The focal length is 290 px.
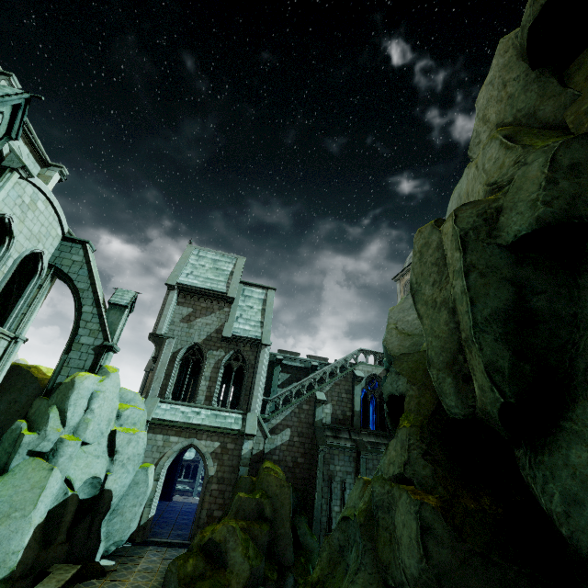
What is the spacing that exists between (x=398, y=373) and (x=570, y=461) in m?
5.42

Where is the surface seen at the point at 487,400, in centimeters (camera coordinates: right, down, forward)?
(356, 195, 541)

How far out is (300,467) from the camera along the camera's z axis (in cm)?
2112

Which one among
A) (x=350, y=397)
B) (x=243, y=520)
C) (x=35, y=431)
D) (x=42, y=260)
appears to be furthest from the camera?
(x=350, y=397)

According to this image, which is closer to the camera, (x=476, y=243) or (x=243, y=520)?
(x=476, y=243)

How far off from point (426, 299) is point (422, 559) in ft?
18.7

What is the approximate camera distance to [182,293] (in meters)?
23.8

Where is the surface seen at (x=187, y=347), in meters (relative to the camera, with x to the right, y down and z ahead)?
(-8.00, 4.05, 22.16)

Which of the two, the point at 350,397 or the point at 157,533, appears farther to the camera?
the point at 350,397

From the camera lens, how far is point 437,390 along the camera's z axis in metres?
6.98

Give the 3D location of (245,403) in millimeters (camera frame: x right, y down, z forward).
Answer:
(-3515, 8000, 21422)

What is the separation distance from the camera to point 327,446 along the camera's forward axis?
21.0m

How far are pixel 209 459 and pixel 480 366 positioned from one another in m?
18.4

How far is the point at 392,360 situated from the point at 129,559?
1619 cm

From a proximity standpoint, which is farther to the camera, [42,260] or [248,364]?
[248,364]

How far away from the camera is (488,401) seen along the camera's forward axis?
538 centimetres

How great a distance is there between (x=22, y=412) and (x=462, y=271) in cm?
1986

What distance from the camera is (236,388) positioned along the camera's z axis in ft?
104

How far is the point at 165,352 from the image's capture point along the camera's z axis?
840 inches

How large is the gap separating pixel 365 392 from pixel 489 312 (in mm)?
26877

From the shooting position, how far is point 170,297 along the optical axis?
23000mm

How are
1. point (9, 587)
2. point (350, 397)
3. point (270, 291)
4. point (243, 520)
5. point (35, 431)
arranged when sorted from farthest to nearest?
point (270, 291), point (350, 397), point (243, 520), point (35, 431), point (9, 587)

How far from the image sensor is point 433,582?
18.6 ft
